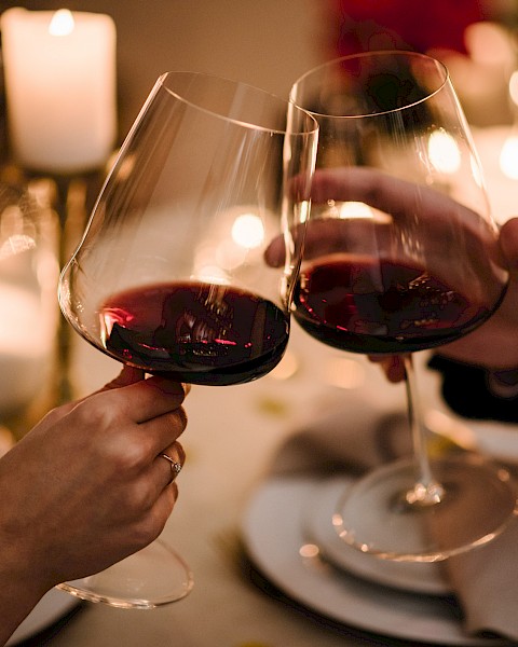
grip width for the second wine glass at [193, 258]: 98 mm
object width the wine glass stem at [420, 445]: 7 mm
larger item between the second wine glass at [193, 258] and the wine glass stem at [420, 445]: The second wine glass
